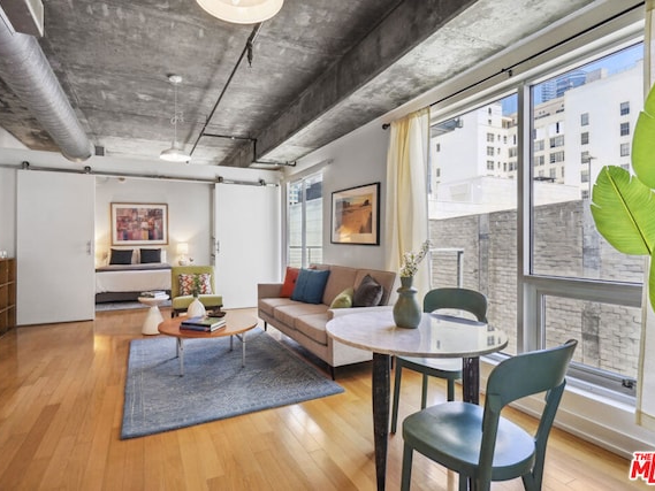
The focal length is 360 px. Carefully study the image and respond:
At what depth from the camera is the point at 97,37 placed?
292cm

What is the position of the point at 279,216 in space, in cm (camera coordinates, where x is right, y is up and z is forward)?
(-94, 55, 683)

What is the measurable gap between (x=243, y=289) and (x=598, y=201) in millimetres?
5821

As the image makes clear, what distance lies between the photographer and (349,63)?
3.26m

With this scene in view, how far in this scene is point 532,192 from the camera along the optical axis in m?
2.72

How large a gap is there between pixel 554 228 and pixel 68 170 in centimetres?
614

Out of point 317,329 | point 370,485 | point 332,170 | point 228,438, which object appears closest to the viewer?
point 370,485

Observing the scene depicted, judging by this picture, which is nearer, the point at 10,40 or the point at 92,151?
the point at 10,40

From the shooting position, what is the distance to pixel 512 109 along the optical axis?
2896mm

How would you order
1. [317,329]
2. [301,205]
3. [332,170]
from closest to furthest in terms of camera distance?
[317,329] → [332,170] → [301,205]

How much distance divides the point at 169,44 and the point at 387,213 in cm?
257

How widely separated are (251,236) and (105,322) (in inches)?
106

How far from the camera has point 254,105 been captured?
4.46 m

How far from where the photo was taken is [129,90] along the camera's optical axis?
156 inches

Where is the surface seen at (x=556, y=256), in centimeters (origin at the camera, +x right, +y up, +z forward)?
(162, -8, 258)

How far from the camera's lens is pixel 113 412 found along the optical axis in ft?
8.17

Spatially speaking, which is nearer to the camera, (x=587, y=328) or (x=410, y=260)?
(x=410, y=260)

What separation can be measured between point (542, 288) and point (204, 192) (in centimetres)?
720

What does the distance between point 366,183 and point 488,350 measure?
10.3ft

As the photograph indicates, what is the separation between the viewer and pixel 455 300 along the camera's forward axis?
92.7 inches

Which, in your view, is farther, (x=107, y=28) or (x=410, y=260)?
(x=107, y=28)

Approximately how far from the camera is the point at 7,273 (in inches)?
184

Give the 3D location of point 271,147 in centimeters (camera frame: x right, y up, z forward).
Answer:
(-84, 145, 527)
